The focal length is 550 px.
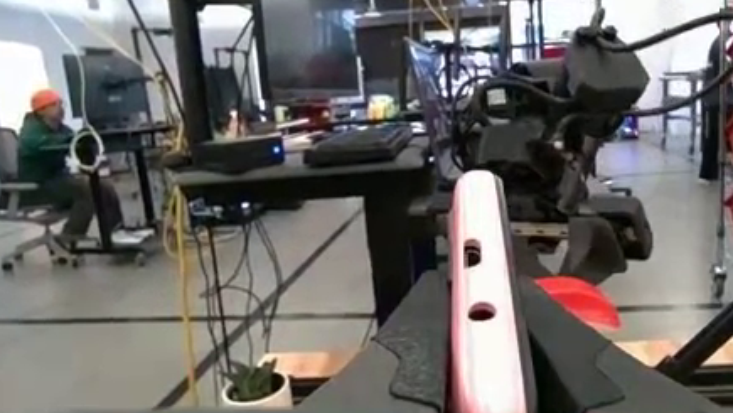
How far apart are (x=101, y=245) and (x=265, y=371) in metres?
4.226

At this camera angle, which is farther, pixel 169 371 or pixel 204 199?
pixel 169 371

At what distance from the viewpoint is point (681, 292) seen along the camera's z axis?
254.5 centimetres

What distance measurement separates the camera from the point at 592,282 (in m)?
0.393

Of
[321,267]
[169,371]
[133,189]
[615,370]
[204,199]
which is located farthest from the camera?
[133,189]

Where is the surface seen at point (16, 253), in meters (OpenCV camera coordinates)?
(-2.671, 0.362, 4.483)

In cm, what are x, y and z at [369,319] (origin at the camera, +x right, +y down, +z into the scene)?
(2.4, 58.2, 283.7)

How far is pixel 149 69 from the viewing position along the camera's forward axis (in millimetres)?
4625

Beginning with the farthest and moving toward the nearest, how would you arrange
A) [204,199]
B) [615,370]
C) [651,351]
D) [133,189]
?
[133,189], [204,199], [651,351], [615,370]

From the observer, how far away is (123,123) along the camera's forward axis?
442.1cm

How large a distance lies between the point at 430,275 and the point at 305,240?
435.3 cm

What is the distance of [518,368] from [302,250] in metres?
4.132

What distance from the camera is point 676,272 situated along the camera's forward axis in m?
2.776

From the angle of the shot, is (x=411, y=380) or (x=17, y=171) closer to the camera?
(x=411, y=380)

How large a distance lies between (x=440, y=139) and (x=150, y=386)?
6.470 ft

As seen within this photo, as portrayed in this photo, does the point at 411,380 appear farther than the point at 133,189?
No

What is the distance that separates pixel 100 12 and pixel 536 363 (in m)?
6.053

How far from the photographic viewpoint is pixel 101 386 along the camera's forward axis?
246.5 centimetres

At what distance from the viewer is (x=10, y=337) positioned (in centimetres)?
310.9

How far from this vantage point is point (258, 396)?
0.640 meters

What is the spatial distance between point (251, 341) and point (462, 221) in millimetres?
2758

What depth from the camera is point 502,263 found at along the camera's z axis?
0.092 meters

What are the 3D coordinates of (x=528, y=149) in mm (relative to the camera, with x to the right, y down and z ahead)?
(120, -42, 394)
